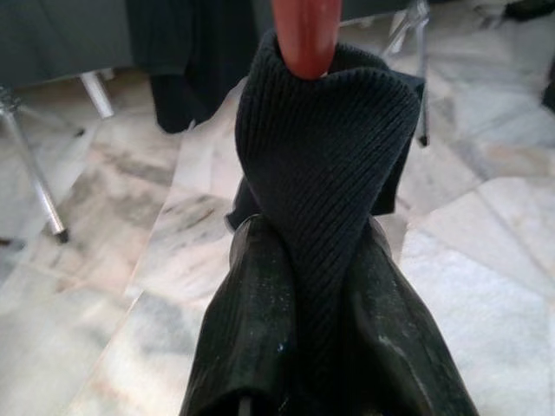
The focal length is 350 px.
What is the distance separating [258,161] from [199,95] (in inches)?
34.38

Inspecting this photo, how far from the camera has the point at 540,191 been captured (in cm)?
95.4

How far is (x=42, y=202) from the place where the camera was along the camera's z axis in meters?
0.88

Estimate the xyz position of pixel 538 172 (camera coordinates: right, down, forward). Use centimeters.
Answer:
(73.0, -10.0, 99.0)

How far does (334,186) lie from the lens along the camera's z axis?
0.216ft

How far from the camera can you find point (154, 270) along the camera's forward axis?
0.86 metres

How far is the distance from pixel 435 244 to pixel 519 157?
427 mm

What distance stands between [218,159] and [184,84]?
0.973 feet

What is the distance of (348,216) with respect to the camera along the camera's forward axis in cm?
6.5

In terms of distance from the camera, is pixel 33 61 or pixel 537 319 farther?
pixel 33 61

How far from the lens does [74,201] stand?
1.00m

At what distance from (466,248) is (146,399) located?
797mm

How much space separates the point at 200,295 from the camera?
0.82 metres

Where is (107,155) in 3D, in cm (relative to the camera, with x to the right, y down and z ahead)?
(-55.2, -16.7, 111.1)

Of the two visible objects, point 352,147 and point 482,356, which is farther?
point 482,356

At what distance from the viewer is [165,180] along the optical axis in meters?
1.04

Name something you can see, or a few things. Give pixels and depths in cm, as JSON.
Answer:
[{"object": "red hook", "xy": [308, 35], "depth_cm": 5.8}, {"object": "knit fabric", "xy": [329, 147], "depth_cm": 6.7}]

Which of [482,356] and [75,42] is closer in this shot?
[482,356]
